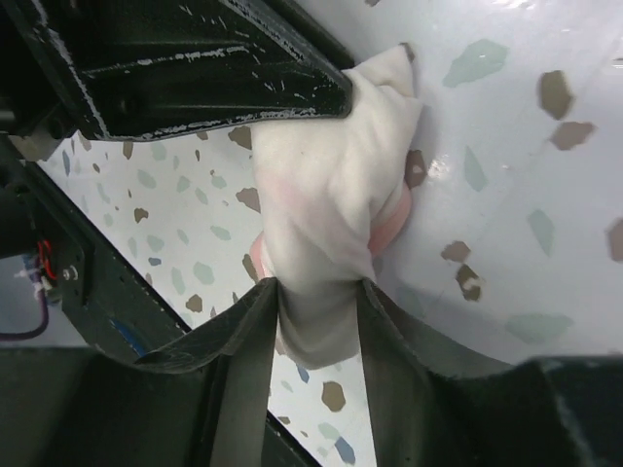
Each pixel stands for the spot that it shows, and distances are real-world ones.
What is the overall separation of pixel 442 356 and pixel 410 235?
0.078m

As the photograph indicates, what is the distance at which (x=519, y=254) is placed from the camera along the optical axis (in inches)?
5.01

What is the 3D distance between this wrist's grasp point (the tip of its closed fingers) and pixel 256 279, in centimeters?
6.8

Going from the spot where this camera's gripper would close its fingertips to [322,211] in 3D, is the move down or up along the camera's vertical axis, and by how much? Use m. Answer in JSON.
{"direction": "up", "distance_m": 0.027}

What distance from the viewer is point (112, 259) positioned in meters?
0.301

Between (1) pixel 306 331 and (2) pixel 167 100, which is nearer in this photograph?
(2) pixel 167 100

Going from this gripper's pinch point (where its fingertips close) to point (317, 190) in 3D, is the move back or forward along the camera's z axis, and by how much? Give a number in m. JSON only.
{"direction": "back", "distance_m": 0.022}

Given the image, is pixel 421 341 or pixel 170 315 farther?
pixel 170 315

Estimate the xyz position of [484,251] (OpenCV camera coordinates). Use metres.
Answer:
(0.058, 0.004, 0.134)

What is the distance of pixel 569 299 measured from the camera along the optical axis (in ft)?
0.399

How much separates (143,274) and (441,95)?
24.1 cm

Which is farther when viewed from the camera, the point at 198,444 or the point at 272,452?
the point at 272,452

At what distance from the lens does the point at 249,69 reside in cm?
11.6

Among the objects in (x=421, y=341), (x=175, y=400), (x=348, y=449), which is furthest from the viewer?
(x=348, y=449)

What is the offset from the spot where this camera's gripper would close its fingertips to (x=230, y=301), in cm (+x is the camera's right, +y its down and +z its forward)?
(-5.2, 1.9, 7.9)

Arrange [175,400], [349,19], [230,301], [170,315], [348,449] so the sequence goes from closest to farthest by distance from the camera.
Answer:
1. [175,400]
2. [349,19]
3. [348,449]
4. [230,301]
5. [170,315]

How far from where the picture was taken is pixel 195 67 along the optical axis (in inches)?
4.54

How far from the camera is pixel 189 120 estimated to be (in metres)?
0.125

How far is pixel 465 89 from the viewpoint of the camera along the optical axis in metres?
0.124

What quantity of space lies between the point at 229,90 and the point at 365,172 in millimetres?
51

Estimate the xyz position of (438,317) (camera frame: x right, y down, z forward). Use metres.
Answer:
(0.047, 0.031, 0.151)

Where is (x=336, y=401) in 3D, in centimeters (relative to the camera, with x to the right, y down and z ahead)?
(0.9, 8.3, 19.6)

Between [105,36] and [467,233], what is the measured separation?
130mm

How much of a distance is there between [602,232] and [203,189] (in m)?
0.184

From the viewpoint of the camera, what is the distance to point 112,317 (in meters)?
0.323

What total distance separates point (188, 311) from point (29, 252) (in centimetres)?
20.7

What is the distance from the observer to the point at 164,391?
0.045 meters
